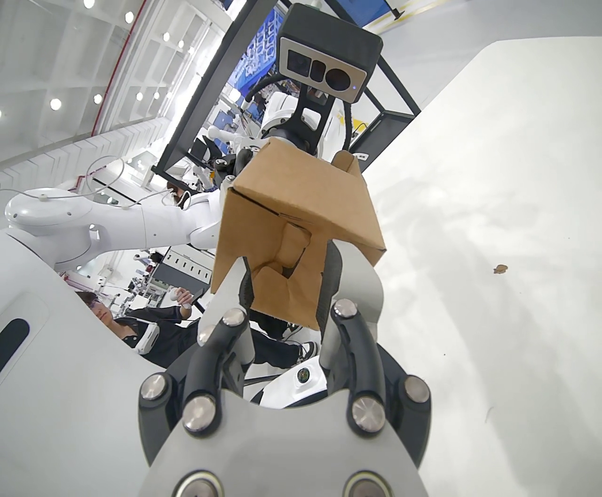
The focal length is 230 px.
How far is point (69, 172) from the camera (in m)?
3.702
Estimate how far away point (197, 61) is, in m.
4.702
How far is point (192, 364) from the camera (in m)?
0.071
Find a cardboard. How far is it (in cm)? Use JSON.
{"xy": [289, 202], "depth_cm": 11.2}
